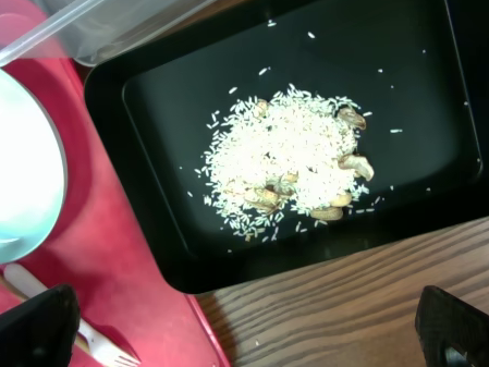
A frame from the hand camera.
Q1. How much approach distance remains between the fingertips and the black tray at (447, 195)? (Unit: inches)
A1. roughly 6.7 inches

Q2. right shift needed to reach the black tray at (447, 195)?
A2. yes

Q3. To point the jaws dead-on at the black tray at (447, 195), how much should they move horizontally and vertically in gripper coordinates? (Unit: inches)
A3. right: 6.0 inches and down: 2.3 inches

